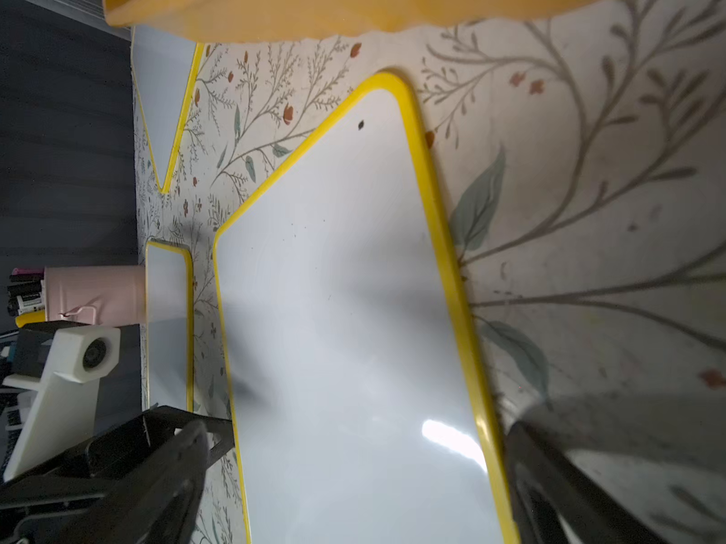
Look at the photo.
(1) Point (429,466) closer than point (500,312)?
1) Yes
2) No
Solution: 2
(2) Depth of point (470,321) from the viewer?
1) 10.6 cm
2) 6.4 cm
Solution: 1
(3) Where along the depth axis is point (667,491), counting from the camera?
1) 26.6 cm
2) 11.2 cm
3) 17.3 cm
4) 7.3 cm
Solution: 4
(4) Does the camera see point (469,124) at a greater distance than point (586,202)?
1) No
2) Yes
Solution: 2
(5) Camera distance of point (274,341)?
1) 20.1 cm
2) 9.4 cm
Solution: 1
